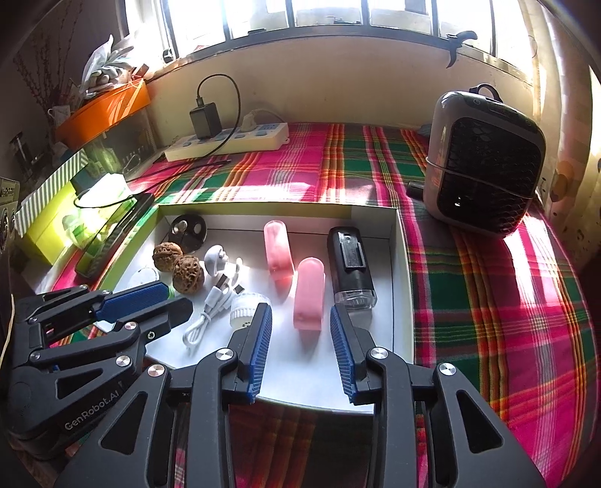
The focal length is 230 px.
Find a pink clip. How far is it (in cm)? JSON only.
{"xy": [307, 315], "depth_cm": 13.7}
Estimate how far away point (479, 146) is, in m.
0.129
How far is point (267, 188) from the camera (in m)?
0.271
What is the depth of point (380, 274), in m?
0.172
